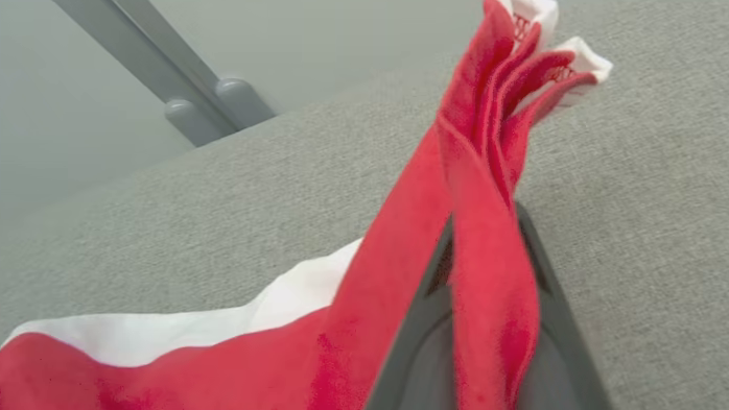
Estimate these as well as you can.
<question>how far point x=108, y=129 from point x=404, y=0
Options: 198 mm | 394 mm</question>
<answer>394 mm</answer>
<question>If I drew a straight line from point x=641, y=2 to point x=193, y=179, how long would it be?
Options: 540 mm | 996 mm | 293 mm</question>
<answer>293 mm</answer>
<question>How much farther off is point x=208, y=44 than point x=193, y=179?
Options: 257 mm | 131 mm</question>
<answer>257 mm</answer>
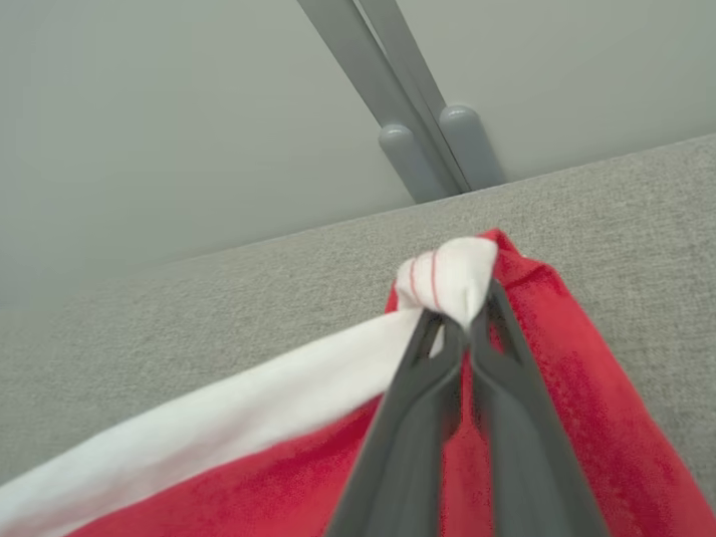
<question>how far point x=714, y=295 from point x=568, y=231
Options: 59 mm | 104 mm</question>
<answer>59 mm</answer>
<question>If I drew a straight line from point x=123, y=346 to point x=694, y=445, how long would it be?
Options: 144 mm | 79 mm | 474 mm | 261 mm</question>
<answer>261 mm</answer>
